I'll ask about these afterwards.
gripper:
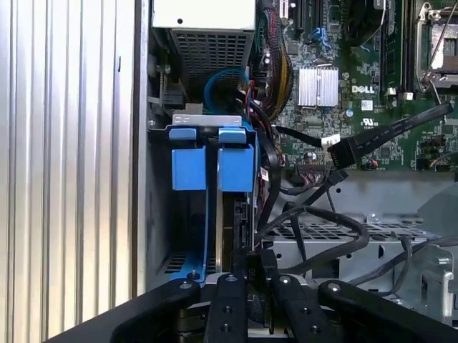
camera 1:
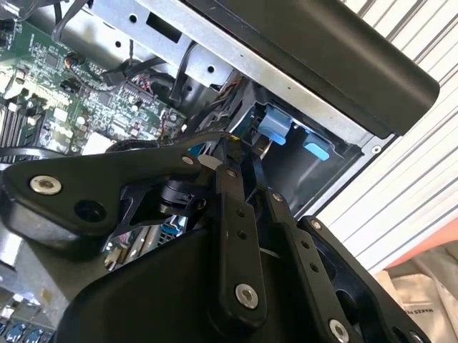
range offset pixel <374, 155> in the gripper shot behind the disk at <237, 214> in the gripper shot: 5.4in
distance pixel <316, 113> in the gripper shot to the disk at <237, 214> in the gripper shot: 7.4in
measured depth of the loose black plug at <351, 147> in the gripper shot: 5.7in
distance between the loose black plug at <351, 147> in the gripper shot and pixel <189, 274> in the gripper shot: 5.7in
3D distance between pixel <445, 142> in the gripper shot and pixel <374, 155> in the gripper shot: 3.2in
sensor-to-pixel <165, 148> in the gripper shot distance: 8.4in
